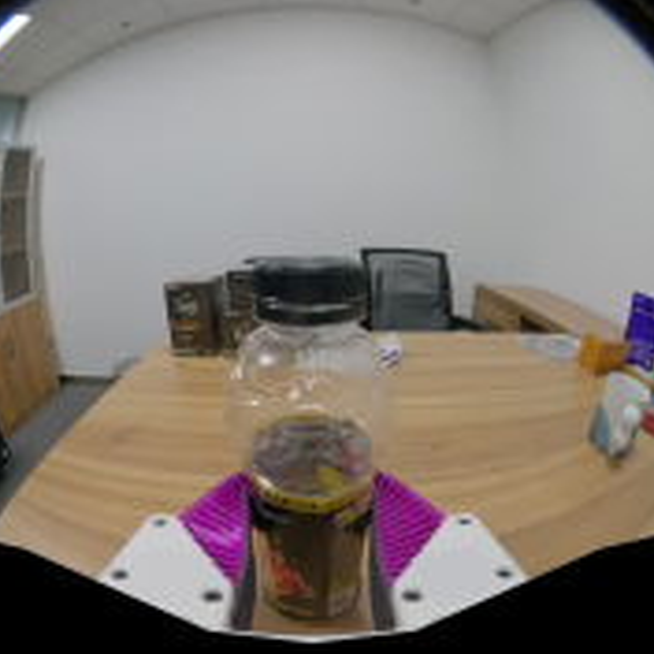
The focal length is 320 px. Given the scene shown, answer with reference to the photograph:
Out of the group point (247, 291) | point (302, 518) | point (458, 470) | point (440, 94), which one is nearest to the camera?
point (302, 518)

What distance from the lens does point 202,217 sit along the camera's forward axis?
5.287ft

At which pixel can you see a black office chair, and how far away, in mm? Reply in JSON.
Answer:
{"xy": [406, 291], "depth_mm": 1329}

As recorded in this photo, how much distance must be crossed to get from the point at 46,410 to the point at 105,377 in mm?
520

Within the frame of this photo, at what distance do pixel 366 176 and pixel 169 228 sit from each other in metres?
1.121

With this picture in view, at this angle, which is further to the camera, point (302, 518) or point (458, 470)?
point (458, 470)

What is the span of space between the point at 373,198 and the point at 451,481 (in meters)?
1.622

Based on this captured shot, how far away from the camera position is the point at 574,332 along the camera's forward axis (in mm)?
800

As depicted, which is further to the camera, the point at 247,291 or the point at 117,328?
the point at 117,328

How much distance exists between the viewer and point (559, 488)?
25.4 centimetres

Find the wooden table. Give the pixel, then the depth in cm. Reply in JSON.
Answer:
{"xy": [120, 436], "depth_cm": 34.3}

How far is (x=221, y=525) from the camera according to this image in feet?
0.292

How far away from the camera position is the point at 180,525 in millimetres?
84

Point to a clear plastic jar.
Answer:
(310, 455)

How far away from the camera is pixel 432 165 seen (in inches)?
64.25

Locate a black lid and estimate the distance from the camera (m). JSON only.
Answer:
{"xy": [310, 291], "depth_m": 0.092}

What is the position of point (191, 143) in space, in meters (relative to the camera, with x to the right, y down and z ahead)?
(-0.740, -1.045, 1.485)

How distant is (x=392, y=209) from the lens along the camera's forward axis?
1688 millimetres

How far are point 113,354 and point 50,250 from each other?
90.1 cm

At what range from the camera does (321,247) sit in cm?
171.7

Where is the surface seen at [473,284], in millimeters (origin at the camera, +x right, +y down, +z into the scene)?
(896, -270, 1832)
